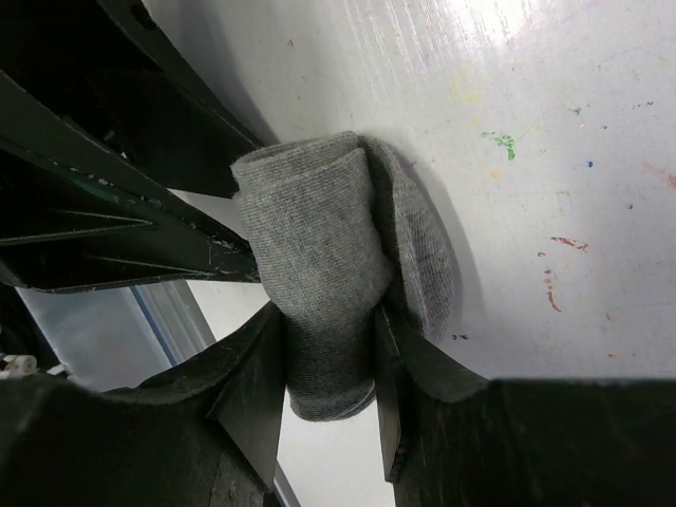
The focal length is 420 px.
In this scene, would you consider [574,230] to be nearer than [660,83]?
No

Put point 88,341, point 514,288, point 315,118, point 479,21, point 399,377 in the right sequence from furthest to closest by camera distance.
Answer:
point 88,341 → point 315,118 → point 514,288 → point 479,21 → point 399,377

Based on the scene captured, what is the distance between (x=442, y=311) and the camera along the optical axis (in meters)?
0.135

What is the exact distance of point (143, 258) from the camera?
0.138 m

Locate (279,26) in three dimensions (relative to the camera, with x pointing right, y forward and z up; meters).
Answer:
(-0.023, 0.139, 0.076)

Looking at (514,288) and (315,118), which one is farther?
(315,118)

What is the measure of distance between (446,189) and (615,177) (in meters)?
0.044

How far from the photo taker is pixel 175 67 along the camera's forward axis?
0.138 meters

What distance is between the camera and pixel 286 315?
0.121m

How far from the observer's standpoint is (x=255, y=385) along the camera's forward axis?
9.3 cm

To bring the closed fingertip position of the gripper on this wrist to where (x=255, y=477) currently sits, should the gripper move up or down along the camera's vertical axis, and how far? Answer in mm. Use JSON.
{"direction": "down", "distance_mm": 33}

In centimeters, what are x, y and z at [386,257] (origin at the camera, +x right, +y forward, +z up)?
(1.2, 13.1, -0.2)

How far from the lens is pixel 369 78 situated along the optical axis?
0.414ft

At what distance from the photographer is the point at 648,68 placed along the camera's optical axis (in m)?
0.086

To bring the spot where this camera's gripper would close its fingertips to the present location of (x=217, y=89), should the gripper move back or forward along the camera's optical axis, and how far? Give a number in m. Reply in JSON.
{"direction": "forward", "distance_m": 0.022}

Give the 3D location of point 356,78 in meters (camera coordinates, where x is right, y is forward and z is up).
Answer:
(0.003, 0.129, 0.054)

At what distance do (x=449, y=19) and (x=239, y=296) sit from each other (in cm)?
17.2

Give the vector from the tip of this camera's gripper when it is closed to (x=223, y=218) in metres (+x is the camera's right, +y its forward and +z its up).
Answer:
(-0.055, 0.054, 0.035)

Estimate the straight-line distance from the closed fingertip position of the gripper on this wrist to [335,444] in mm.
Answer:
122

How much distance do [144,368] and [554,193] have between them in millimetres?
388

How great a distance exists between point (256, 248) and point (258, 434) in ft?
0.162

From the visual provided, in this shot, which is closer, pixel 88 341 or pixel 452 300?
pixel 452 300

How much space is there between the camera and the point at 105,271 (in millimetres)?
141

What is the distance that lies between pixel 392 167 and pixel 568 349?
7.5cm

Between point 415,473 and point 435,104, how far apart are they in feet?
0.307

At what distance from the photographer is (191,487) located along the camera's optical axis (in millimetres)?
63

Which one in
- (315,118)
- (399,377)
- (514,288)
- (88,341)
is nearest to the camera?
(399,377)
